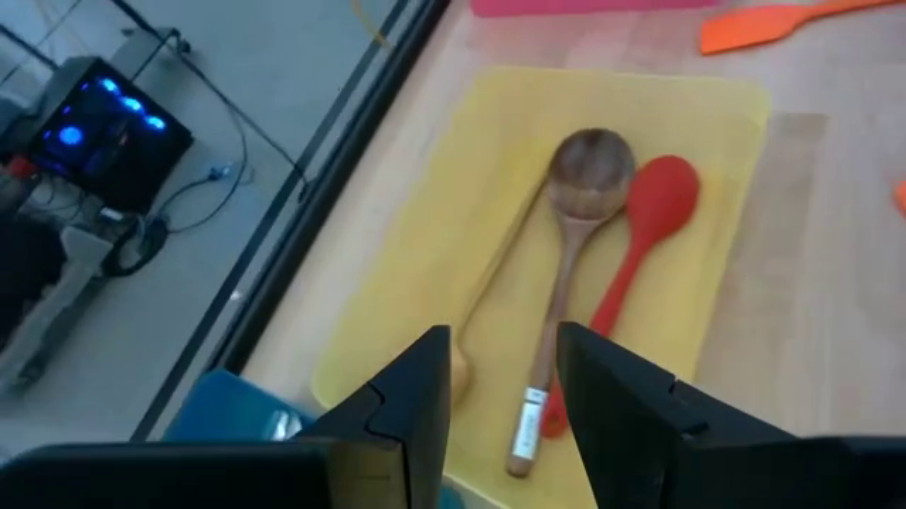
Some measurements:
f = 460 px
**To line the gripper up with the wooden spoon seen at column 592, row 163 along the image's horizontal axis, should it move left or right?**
right

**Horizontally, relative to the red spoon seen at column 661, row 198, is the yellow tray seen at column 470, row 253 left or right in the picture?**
left

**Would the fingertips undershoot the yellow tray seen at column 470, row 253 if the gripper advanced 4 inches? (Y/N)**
Y

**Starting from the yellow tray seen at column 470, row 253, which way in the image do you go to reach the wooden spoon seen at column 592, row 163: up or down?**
up

